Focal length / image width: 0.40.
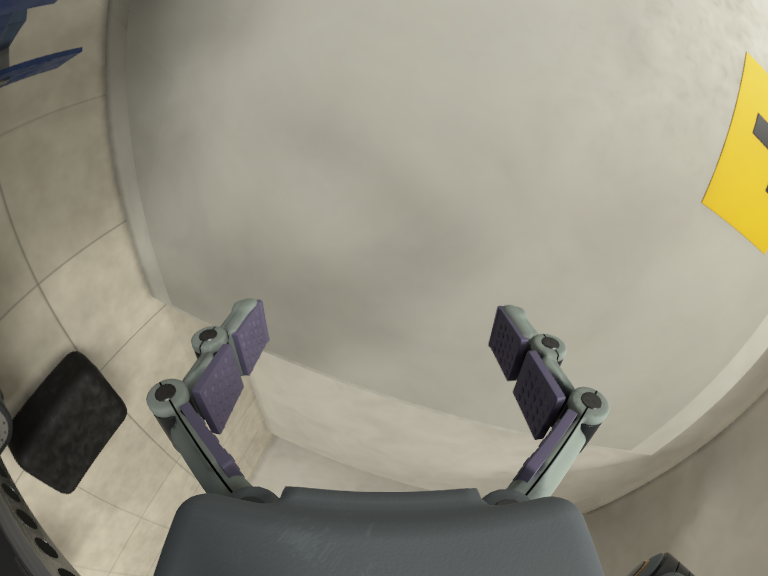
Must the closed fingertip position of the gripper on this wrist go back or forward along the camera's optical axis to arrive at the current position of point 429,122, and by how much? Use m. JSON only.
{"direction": "forward", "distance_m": 0.328}

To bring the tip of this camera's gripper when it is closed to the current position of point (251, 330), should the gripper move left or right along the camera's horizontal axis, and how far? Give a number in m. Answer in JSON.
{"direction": "left", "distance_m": 0.053}

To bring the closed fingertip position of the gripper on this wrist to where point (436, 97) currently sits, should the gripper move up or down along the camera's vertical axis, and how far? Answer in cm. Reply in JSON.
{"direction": "up", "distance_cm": 33.0}

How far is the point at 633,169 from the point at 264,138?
716 mm

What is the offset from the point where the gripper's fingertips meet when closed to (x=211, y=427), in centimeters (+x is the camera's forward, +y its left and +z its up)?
(-5.2, 5.7, -3.2)

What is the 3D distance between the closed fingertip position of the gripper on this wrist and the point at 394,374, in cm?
77.3

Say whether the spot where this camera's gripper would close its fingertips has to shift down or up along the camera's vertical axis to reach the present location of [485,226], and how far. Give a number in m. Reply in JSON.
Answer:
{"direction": "up", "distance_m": 0.131}

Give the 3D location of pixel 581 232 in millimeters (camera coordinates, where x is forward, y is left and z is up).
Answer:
(489, -368, 104)

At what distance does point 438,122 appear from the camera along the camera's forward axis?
1.518 ft

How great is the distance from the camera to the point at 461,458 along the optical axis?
2141mm

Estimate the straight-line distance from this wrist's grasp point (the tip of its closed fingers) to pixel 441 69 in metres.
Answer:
0.466

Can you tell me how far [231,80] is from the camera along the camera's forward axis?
19.53 inches

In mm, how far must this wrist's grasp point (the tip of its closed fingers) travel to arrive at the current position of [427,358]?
688

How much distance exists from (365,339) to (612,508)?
367.9 cm

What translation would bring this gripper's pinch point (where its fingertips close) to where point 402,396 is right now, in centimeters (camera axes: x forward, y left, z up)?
(79.1, -6.0, -32.5)

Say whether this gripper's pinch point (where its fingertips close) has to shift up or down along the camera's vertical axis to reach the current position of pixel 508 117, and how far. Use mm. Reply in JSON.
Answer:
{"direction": "up", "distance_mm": 294}

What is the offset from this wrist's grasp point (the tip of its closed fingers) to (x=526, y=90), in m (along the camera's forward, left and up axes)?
(0.247, -0.229, 0.331)

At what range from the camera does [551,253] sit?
533mm

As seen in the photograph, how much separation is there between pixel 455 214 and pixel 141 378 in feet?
5.172

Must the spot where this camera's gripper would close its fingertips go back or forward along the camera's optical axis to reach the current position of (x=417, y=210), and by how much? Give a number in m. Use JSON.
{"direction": "forward", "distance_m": 0.431}
